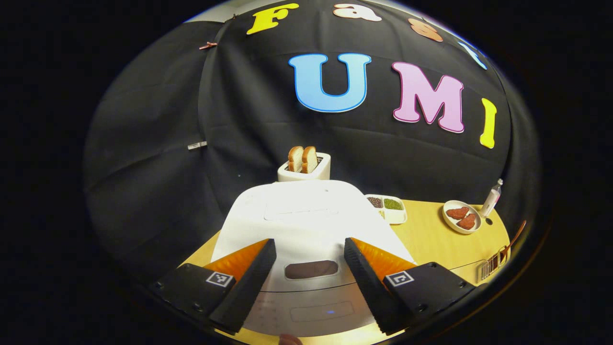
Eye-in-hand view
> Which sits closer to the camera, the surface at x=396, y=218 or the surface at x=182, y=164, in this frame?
The surface at x=396, y=218
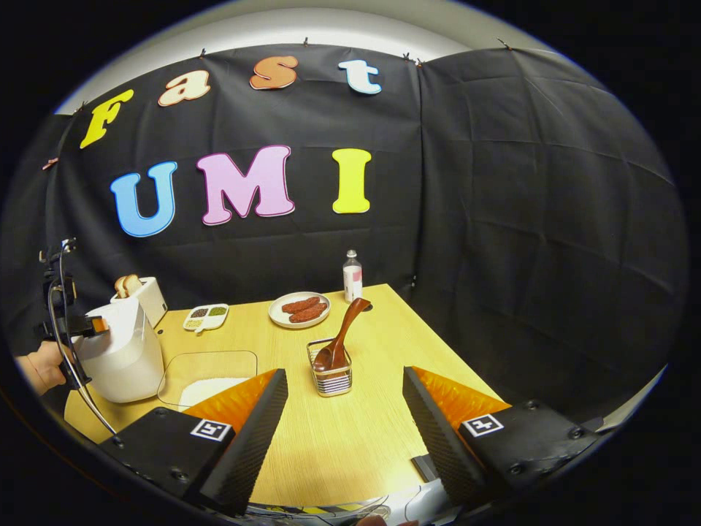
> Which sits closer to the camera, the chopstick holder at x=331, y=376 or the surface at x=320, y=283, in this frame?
The chopstick holder at x=331, y=376
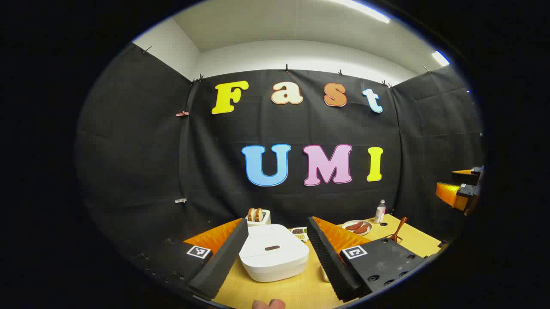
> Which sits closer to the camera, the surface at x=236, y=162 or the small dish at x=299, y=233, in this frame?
The small dish at x=299, y=233
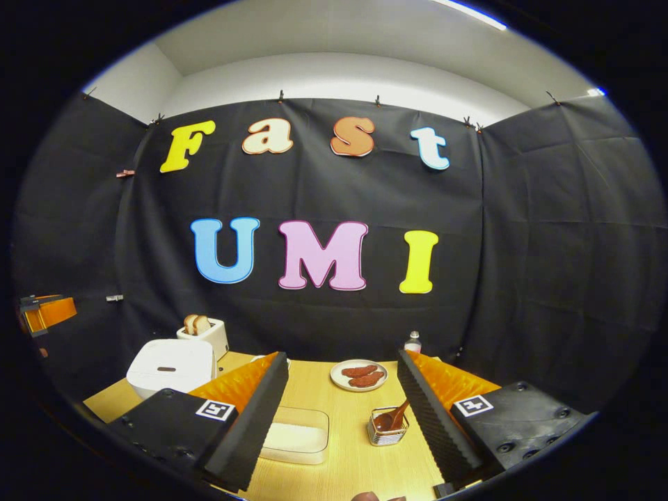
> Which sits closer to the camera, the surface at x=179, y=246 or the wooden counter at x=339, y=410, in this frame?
The wooden counter at x=339, y=410
